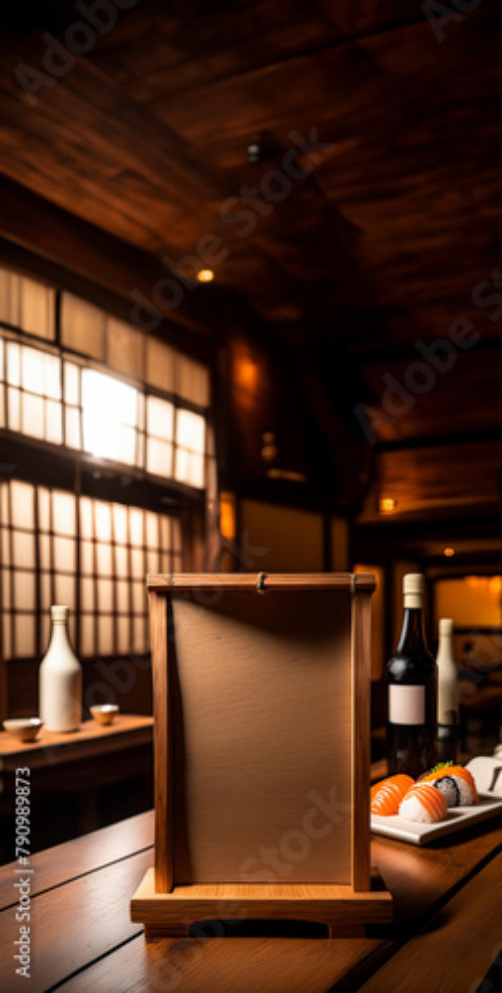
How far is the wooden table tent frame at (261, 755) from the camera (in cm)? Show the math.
Edges: (261, 573), (261, 920)
True span: about 37.4 cm
Span in the image = 920 - 573 = 347 px
Focal length: about 810 px
Distance = focal length * true span / span in the image = 810 * 37.4 / 347 = 87.3 cm
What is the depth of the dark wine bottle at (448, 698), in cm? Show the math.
Edges: (446, 618), (448, 760)
True span: about 28.8 cm
Span in the image = sqrt((448 - 446)^2 + (760 - 618)^2) = 142 px
Distance = focal length * true span / span in the image = 810 * 28.8 / 142 = 164.3 cm
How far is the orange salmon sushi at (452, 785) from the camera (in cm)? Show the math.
Edges: (418, 781), (474, 781)
True span: about 9.3 cm
Span in the image = 474 - 418 = 56 px
Distance = focal length * true span / span in the image = 810 * 9.3 / 56 = 134.5 cm
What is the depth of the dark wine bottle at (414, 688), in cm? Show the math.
Edges: (411, 572), (411, 776)
True span: about 36.3 cm
Span in the image = 776 - 572 = 204 px
Distance = focal length * true span / span in the image = 810 * 36.3 / 204 = 144.1 cm
